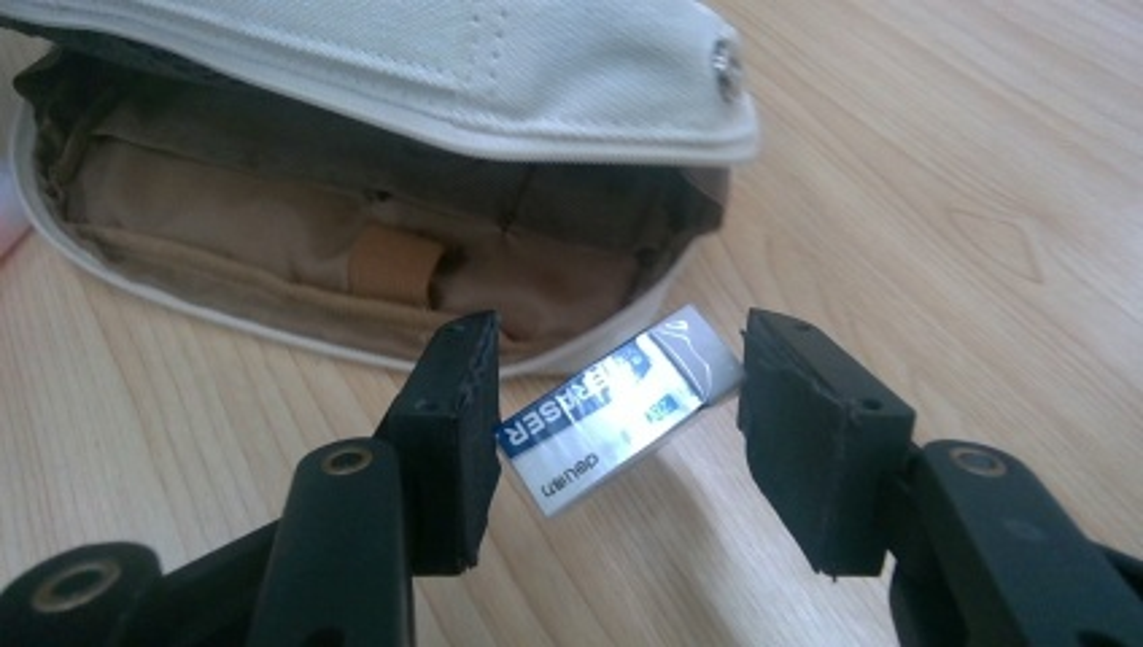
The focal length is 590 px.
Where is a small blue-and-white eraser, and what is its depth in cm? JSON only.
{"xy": [602, 419], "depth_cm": 8.6}
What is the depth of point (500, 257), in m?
0.165
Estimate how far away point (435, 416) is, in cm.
6.8
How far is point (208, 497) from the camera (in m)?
0.150
